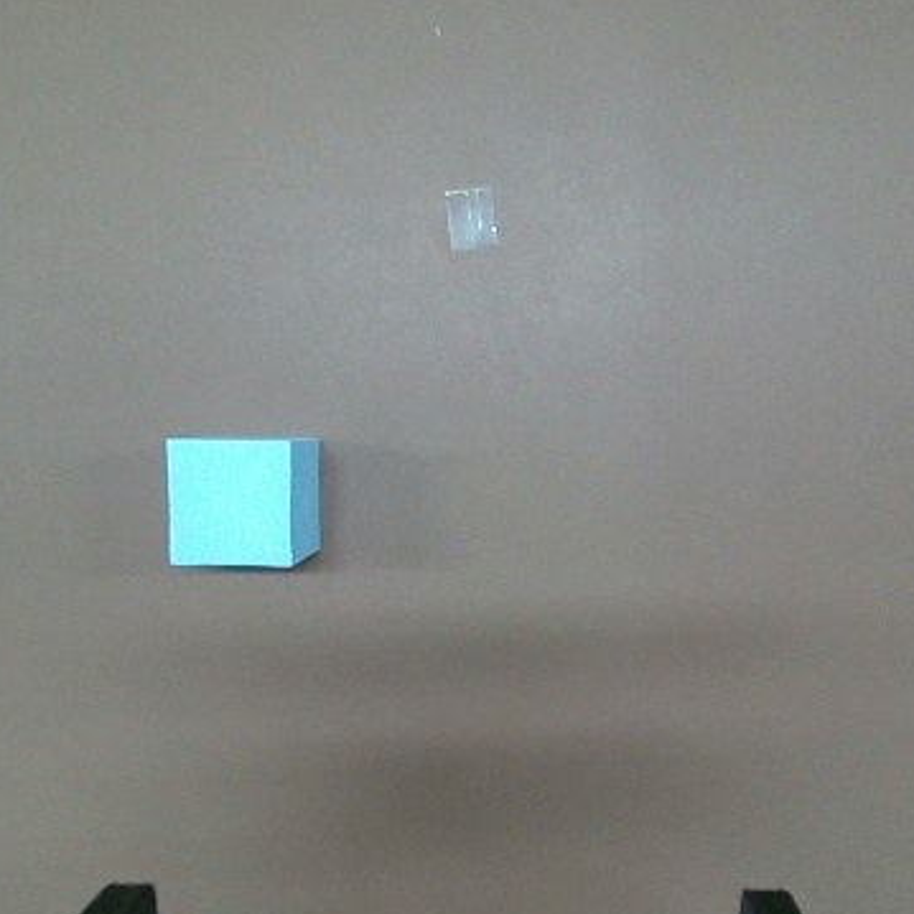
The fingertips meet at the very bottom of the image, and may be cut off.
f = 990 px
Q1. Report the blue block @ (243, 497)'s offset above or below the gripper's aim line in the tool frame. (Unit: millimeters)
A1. 54 millimeters up

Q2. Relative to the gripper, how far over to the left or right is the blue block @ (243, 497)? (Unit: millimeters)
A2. 117 millimeters left

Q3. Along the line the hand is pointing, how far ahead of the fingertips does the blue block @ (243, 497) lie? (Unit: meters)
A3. around 0.301 meters

